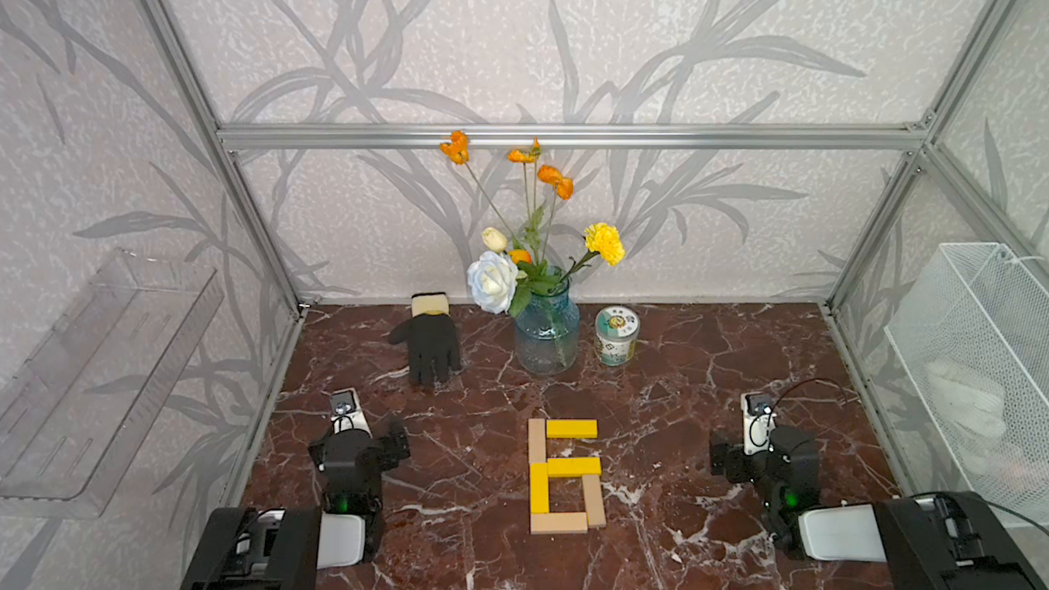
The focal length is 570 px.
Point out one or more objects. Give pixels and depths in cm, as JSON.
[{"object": "yellow block", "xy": [540, 474], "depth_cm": 96.8}, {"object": "natural wooden block", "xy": [593, 507], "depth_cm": 92.8}, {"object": "natural wooden block", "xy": [574, 523], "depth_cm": 91.2}, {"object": "yellow block", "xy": [559, 466], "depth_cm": 97.8}, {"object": "yellow block near vase", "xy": [554, 429], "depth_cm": 103.1}, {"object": "short natural wooden block", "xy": [536, 427], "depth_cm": 102.5}]
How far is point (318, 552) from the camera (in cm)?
51.4
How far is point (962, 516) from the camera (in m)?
0.504
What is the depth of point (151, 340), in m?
0.755
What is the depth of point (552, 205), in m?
1.055
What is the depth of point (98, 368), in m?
0.736
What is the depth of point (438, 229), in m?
1.136
